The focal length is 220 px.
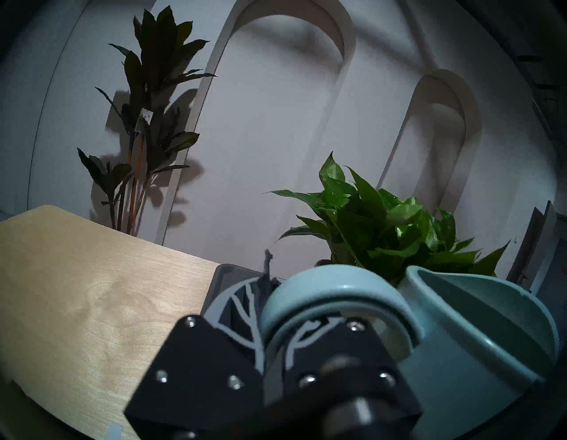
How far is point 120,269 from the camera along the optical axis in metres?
0.339

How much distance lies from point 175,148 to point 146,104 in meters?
0.288

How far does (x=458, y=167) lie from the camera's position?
1764 millimetres

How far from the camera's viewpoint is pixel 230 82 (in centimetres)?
140.9

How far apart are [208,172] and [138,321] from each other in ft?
4.605

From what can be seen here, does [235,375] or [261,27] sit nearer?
[235,375]

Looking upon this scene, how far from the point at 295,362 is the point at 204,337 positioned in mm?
33

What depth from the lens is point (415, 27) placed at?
1.249 meters

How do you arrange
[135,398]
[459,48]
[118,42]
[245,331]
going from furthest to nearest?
[459,48]
[118,42]
[245,331]
[135,398]

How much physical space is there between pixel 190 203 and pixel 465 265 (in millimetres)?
1636

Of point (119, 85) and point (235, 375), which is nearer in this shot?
point (235, 375)

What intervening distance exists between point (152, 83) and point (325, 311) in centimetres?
136.8

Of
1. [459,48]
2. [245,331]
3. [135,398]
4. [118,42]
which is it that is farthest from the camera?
[459,48]

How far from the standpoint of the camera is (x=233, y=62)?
4.520 feet

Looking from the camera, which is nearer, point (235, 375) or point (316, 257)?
point (235, 375)

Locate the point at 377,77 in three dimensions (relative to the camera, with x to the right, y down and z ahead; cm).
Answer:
(64.2, -97.5, 132.4)

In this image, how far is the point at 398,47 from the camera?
1282 millimetres

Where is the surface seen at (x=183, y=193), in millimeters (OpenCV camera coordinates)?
(-729, -204, 1541)

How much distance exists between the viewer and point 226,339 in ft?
0.242

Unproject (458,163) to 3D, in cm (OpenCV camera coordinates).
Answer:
(162.9, -52.9, 176.8)

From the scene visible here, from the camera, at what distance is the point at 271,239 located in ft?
5.598

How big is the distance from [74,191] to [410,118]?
2.705 meters

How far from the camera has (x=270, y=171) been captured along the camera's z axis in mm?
1589
